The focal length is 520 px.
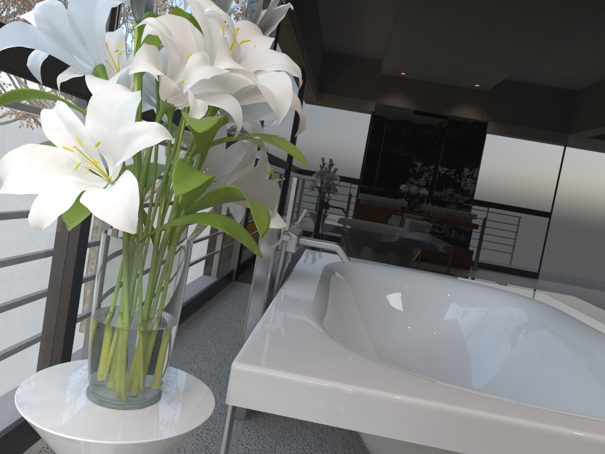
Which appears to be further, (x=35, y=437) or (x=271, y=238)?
(x=271, y=238)

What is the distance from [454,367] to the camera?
254 centimetres

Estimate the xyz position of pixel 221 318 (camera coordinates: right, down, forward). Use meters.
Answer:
(-0.47, 0.57, 3.08)

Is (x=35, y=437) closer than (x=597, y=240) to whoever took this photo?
Yes

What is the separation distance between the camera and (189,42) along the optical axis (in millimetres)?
723

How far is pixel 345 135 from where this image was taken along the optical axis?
4053 millimetres

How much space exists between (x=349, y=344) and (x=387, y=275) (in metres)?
0.54

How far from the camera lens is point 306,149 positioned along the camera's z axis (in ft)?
13.4

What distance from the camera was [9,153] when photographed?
65 cm

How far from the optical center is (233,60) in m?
0.70

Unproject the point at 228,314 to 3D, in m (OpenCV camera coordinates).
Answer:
(-0.45, 0.57, 3.19)

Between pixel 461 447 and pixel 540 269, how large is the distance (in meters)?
3.38

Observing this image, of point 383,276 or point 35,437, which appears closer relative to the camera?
point 35,437

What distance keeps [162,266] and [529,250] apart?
375 centimetres

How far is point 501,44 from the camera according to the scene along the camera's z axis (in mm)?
3921

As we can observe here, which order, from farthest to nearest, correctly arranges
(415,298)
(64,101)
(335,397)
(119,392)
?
1. (415,298)
2. (335,397)
3. (119,392)
4. (64,101)

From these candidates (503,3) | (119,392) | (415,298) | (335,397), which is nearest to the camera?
(119,392)

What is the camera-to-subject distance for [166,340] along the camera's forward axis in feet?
2.69

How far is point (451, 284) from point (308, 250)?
0.78 m

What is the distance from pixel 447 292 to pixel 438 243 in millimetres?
1380

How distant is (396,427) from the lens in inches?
39.0

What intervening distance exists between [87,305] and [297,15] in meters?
13.1

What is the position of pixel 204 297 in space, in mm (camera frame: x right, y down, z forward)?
(-615, 471, 3277)
